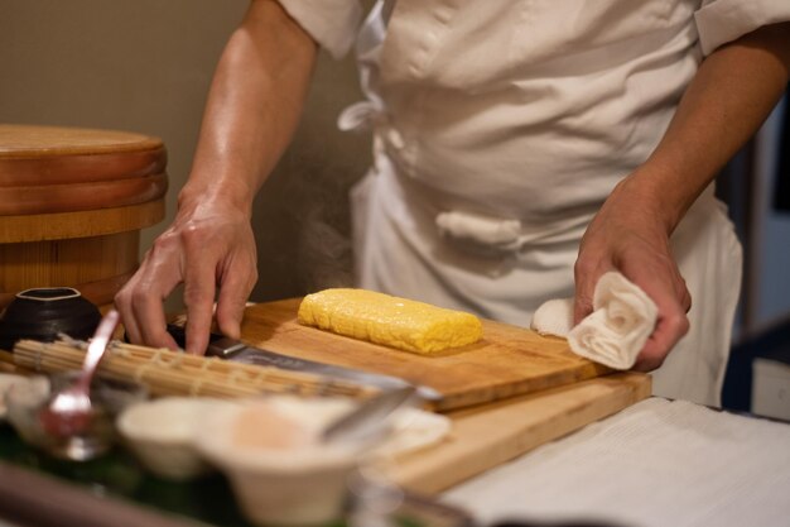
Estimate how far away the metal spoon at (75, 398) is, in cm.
126.3
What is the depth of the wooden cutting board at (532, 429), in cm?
137.5
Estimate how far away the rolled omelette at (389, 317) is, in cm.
158.6
